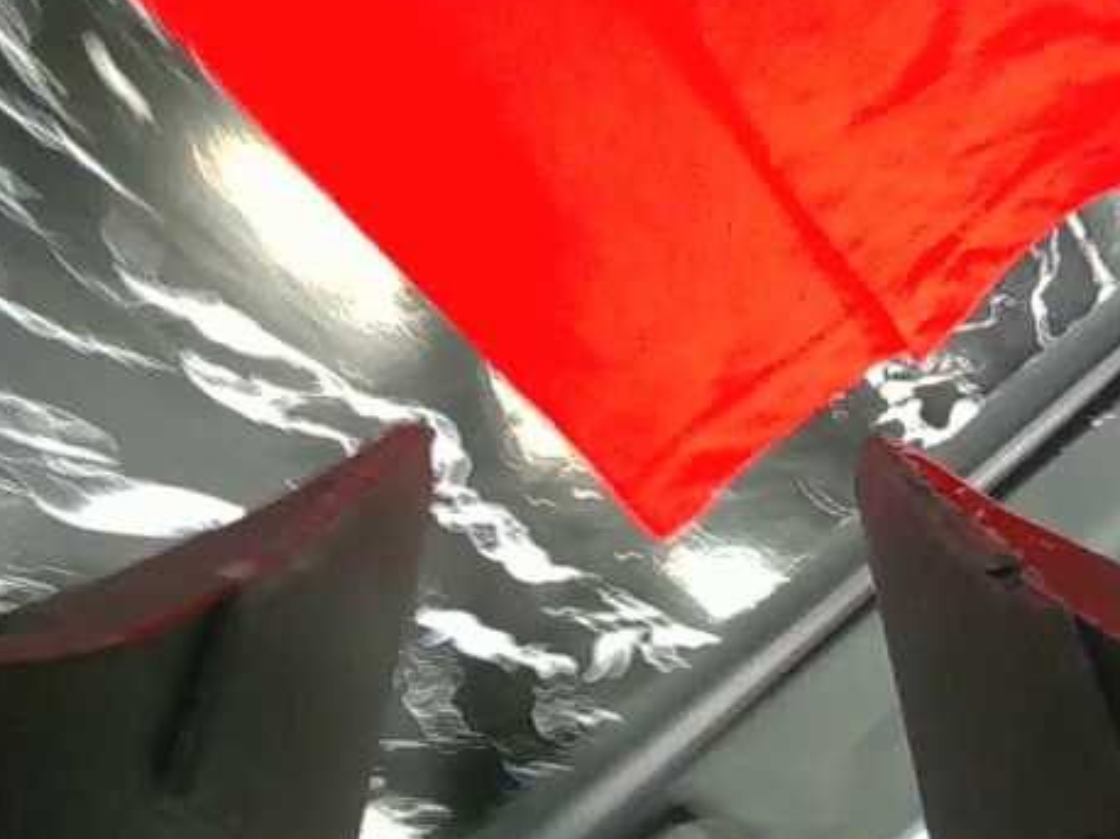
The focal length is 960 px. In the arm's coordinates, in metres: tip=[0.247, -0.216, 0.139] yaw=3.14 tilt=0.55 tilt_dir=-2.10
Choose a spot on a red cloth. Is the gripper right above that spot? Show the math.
Red cloth: pixel (705, 52)
Where the gripper would land: (508, 220)
Error right in the picture: about 0.055 m
Error up in the picture: about 0.044 m
Picture right, in the arm's axes = (cos(yaw), sin(yaw)) = (cos(3.14), sin(3.14)) = (-1.000, 0.002)
Picture up, in the arm's axes = (-sin(yaw), cos(yaw)) = (-0.002, -1.000)
Move = error right * picture right + error up * picture up = 0.055 * (-1.000, 0.002) + 0.044 * (-0.002, -1.000) = (-0.055, -0.044) m
Target = tip + move = (0.247, -0.216) + (-0.055, -0.044) = (0.192, -0.260) m
Length of the move = sqrt((-0.055)^2 + (-0.044)^2) = 0.070 m
Lined up (within 0.02 m)? 0.070 >= 0.02, so no
